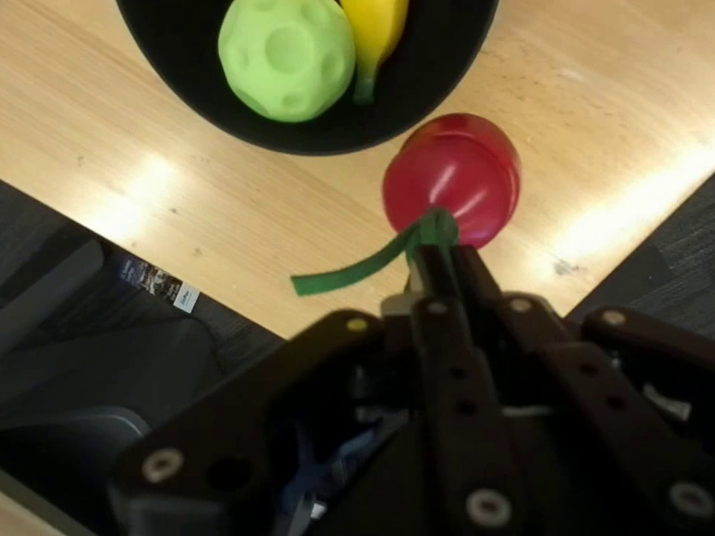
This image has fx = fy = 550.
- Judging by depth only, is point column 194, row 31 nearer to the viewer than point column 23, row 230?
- Yes.
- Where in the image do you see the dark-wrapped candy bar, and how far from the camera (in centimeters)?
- I can't find the dark-wrapped candy bar in this picture.
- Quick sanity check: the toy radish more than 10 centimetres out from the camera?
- Yes.
